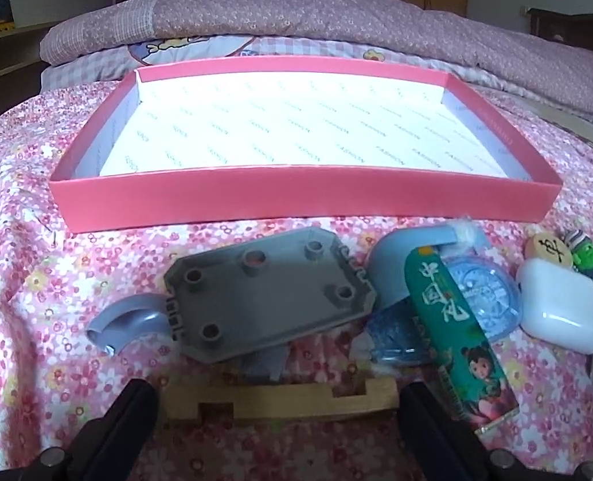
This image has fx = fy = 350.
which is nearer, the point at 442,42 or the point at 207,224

The point at 207,224.

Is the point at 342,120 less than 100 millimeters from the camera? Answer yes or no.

No.

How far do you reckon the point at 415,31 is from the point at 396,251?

~779 millimeters.

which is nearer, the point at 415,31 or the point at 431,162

The point at 431,162.

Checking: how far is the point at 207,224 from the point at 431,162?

~152 millimeters.

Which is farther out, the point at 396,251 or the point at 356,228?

The point at 356,228.

